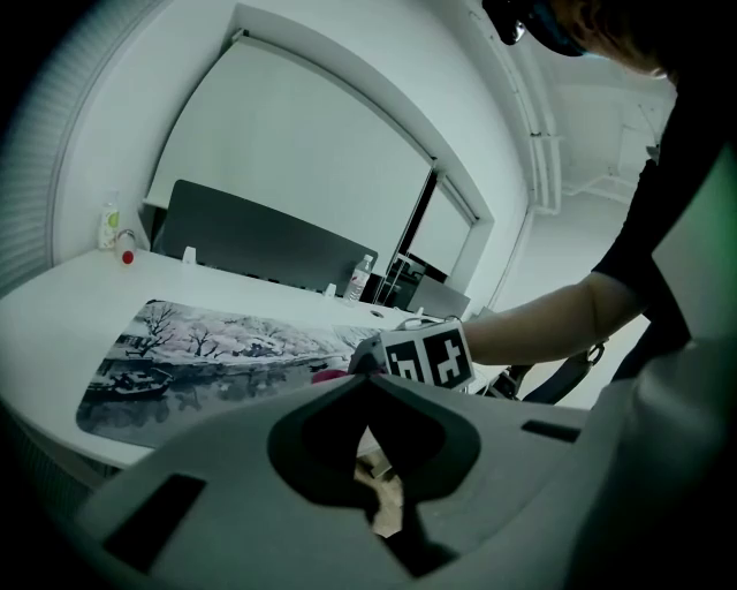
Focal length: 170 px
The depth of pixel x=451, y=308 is 131.9 centimeters.
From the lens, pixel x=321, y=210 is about 75.8 centimeters away.
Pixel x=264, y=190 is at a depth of 60.1 centimeters.
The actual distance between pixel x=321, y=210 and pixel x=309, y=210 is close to 6.0 centimeters.
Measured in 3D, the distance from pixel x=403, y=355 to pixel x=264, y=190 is 79.2 centimeters.
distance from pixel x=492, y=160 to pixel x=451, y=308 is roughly 133.0 centimeters
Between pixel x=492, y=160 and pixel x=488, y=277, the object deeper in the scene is pixel x=488, y=277.
